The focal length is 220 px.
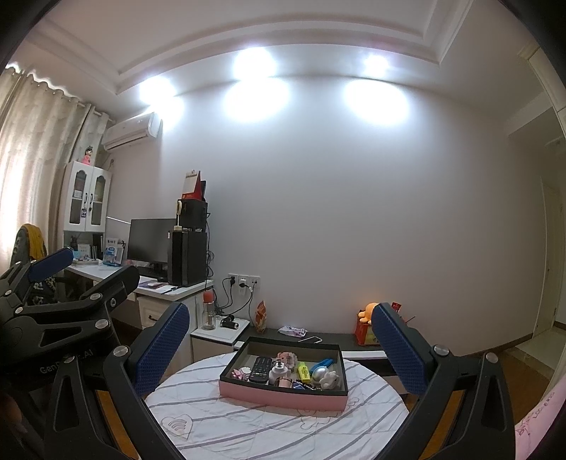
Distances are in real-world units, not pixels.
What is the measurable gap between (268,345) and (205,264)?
1.075 metres

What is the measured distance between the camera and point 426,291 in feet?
4.542

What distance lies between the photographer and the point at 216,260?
1633 mm

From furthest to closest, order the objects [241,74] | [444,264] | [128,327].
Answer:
[128,327] → [241,74] → [444,264]

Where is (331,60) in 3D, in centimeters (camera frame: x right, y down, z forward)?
(44.6, -152.8, 131.4)

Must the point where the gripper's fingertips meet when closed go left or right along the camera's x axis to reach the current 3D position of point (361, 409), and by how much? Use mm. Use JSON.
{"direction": "right", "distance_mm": 178}

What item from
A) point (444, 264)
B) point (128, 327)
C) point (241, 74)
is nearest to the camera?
point (444, 264)

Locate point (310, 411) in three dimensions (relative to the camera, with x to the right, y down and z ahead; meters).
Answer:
(0.068, 0.358, 0.358)

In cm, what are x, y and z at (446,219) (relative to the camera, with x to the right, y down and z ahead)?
(134.0, -18.4, 135.9)

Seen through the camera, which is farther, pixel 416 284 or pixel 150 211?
pixel 150 211

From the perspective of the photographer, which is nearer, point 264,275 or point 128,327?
point 264,275

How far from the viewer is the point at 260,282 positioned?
1.579 metres

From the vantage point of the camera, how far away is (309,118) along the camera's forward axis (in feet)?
5.041

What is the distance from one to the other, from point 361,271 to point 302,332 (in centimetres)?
60.2

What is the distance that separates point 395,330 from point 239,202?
1603 mm

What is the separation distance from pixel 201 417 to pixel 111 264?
6.831 feet

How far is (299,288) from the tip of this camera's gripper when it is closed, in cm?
144.4

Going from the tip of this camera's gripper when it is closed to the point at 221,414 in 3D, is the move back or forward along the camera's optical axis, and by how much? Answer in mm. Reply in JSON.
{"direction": "forward", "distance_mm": 199}

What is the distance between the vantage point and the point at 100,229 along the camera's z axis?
1804 millimetres

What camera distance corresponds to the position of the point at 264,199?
62.24 inches

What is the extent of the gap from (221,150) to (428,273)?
6.298 ft

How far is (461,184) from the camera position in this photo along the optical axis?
132.8 cm

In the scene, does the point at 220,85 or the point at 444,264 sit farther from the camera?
the point at 220,85

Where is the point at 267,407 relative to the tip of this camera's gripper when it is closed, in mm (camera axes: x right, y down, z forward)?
(-24, 316, 240)

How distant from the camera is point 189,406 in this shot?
13.08 inches

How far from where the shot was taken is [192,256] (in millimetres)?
1381

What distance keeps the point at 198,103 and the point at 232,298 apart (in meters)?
1.833
